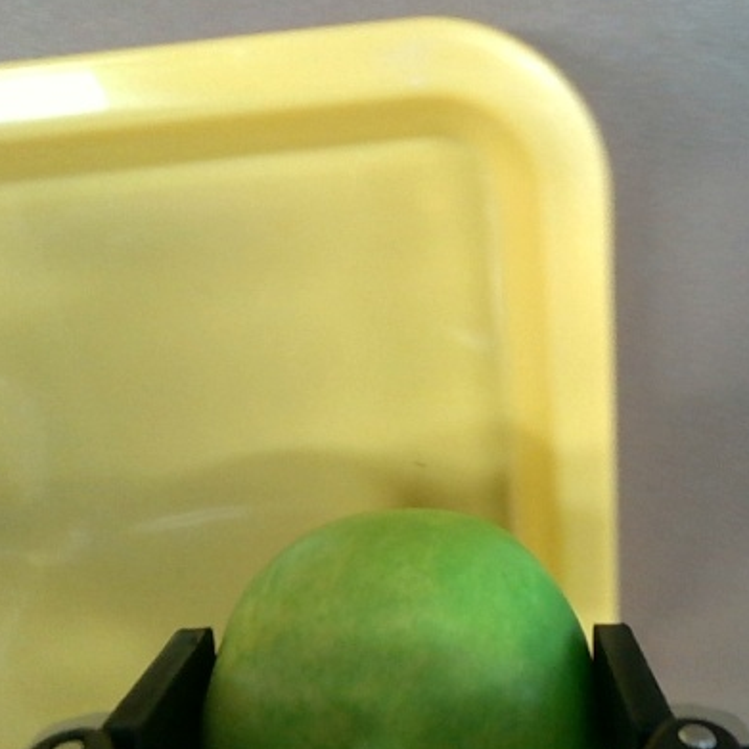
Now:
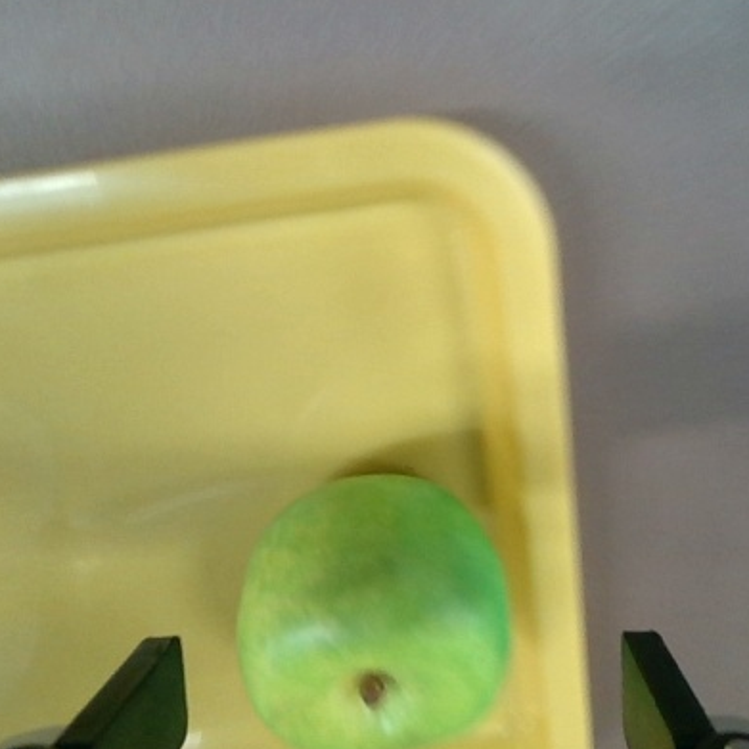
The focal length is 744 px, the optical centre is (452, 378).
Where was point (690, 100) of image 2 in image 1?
out of view
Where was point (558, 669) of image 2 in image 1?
hidden
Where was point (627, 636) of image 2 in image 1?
on the gripper
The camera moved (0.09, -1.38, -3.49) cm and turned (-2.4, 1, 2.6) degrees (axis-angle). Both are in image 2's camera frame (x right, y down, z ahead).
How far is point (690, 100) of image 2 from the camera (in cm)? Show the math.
Same point in image 1: out of view, so can't triangulate
Estimated depth ≈ 20.4 cm
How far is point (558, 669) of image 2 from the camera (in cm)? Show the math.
Same point in image 1: hidden, so can't triangulate
Estimated depth ≈ 24.7 cm
